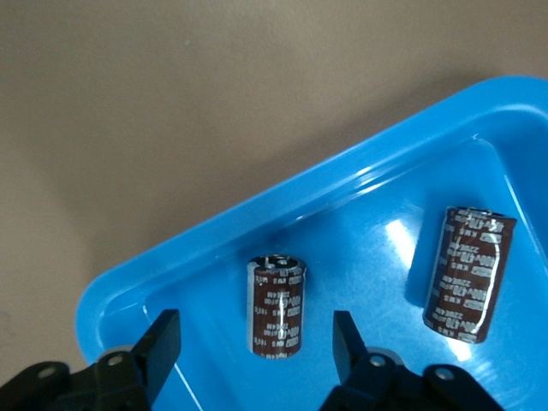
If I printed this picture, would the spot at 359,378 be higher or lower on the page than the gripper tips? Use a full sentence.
In the picture, the spot at 359,378 appears lower than the gripper tips.
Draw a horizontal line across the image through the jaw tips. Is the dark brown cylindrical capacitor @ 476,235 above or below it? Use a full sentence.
In the image, the dark brown cylindrical capacitor @ 476,235 is above the jaw tips.
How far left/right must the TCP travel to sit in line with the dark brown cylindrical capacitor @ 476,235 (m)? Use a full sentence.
The lateral move that lines the hand up with the dark brown cylindrical capacitor @ 476,235 is 0.101 metres right.
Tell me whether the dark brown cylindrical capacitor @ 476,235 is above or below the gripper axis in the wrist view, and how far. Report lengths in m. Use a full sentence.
Measured in the wrist cam image, the dark brown cylindrical capacitor @ 476,235's vertical distance from the end effector's aim line is 0.051 metres up.
